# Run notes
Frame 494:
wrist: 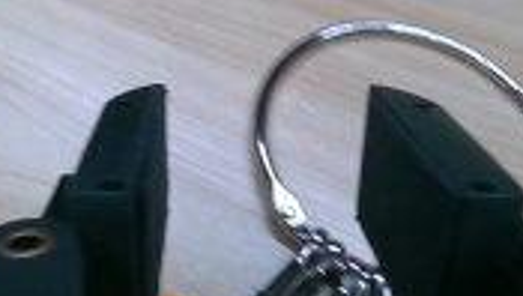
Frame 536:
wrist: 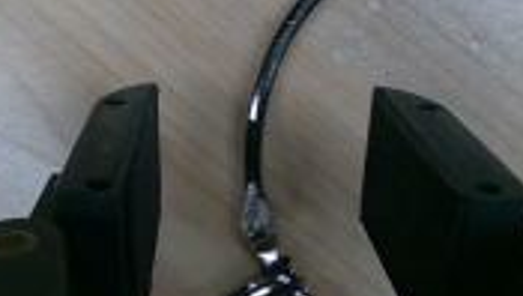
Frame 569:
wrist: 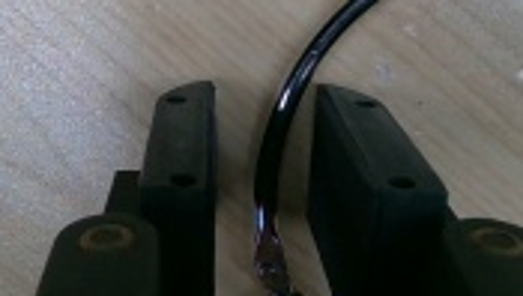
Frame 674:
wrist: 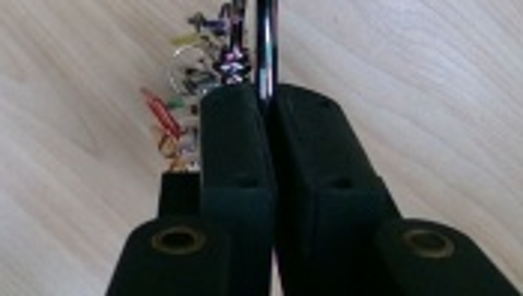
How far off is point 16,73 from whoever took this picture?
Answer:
28.2cm
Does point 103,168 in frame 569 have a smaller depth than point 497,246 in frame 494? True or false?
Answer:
False
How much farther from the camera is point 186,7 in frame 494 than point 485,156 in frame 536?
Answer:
11.0cm
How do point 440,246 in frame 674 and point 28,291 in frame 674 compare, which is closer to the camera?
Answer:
Point 440,246 in frame 674
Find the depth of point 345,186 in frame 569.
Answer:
8.1cm
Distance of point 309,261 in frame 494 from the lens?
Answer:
15.0cm
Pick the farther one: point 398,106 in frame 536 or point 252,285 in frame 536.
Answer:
Point 252,285 in frame 536
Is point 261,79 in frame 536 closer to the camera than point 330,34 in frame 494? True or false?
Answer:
True
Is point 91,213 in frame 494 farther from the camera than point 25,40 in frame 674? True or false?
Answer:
False
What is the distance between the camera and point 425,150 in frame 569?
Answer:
11.0cm
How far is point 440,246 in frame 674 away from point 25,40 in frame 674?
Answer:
24.8cm
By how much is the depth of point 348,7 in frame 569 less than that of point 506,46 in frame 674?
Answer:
23.4cm
